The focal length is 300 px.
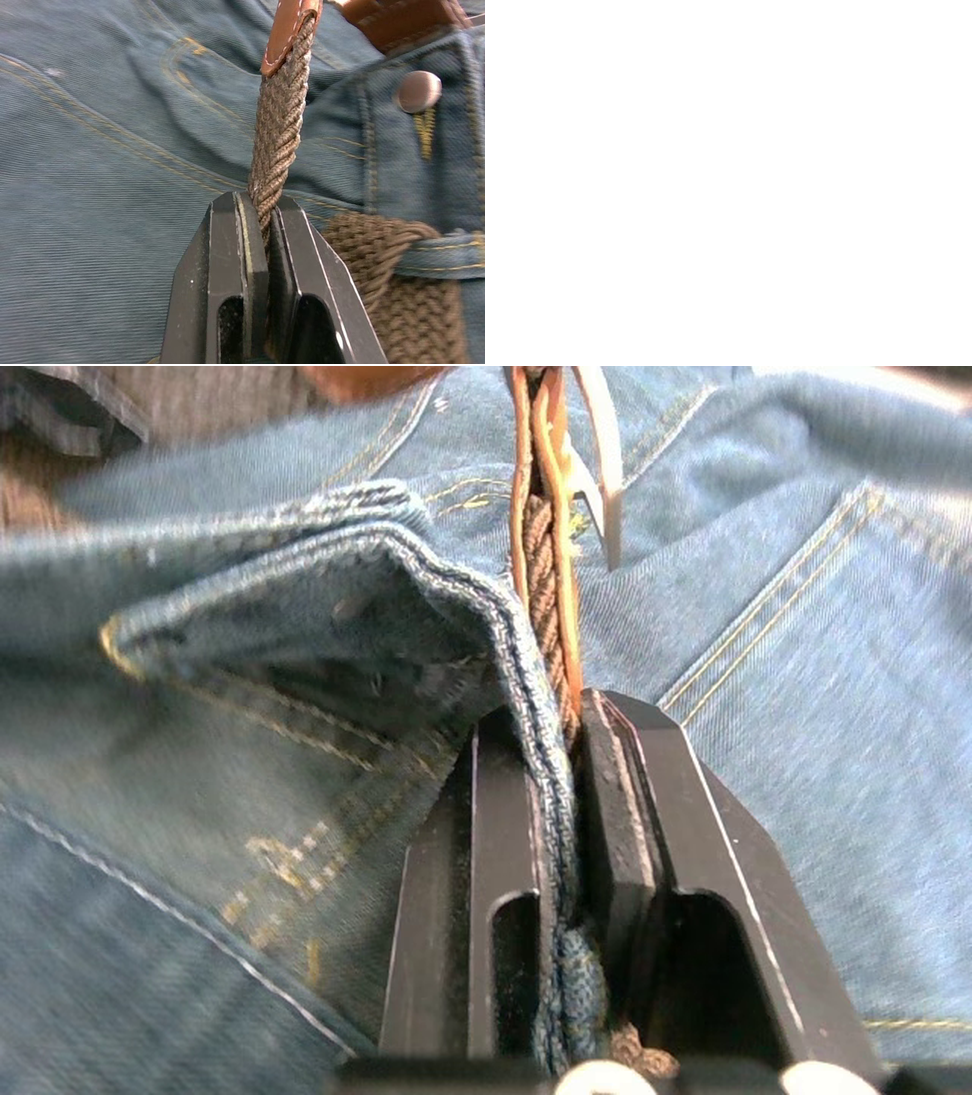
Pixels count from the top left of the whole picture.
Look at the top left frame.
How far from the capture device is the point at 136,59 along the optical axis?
0.585ft

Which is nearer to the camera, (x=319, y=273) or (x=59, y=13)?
(x=319, y=273)

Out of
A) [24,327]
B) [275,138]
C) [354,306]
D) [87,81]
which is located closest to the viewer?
[354,306]

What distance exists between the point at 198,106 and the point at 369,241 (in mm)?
110

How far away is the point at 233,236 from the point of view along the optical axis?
6.6cm

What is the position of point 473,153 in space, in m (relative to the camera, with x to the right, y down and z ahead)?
(0.085, -0.010, 0.107)

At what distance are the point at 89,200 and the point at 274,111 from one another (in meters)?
0.099

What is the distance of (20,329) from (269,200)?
0.107 meters

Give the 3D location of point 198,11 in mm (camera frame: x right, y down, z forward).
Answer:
(-29, -114, 198)

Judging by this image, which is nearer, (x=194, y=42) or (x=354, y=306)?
(x=354, y=306)

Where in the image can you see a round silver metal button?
(417, 91)

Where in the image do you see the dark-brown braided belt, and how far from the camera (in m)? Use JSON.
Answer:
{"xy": [275, 129], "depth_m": 0.079}

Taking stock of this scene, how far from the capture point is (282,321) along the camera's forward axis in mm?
62

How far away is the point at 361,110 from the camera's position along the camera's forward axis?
13.9 centimetres

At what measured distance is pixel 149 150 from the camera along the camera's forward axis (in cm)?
14.8

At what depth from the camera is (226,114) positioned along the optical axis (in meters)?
0.159

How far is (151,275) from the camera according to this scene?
0.120m

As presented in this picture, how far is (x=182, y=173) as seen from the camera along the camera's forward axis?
5.61 inches

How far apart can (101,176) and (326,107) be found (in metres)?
0.114
